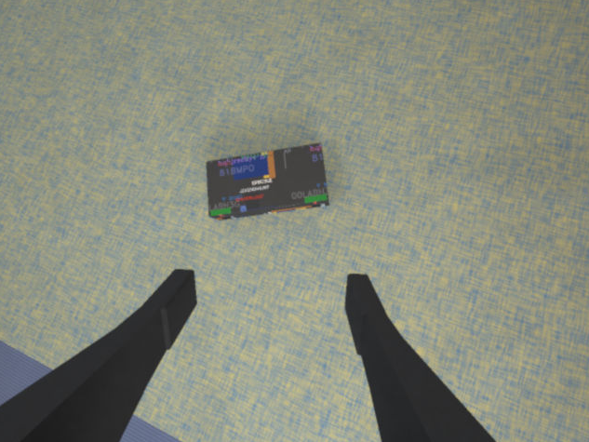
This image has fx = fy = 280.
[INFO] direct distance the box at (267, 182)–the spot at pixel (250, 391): 10.4 inches
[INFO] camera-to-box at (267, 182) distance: 14.2 inches
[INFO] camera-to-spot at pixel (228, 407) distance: 14.0 inches
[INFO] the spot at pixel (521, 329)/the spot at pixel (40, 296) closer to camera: the spot at pixel (521, 329)
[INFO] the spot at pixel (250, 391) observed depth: 14.0 inches
